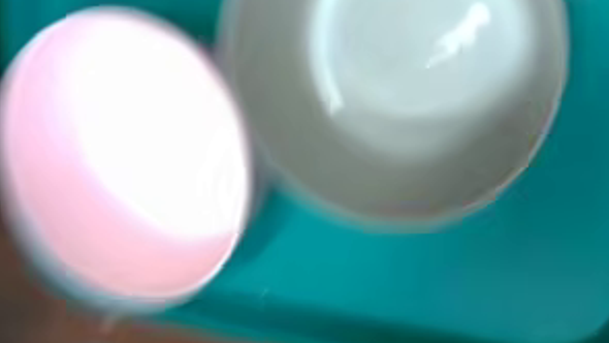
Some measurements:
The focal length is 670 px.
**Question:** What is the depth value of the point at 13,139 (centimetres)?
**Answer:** Roughly 30 cm.

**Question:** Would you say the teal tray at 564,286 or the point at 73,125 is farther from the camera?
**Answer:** The point at 73,125, I'd say.

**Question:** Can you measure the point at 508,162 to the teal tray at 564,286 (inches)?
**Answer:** Estimated: 3 in.

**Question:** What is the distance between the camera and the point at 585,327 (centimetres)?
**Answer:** Estimated at 26 cm.

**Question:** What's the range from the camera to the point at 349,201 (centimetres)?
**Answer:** I'd estimate 25 cm.

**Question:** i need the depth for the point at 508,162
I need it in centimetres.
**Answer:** About 22 cm from the camera.

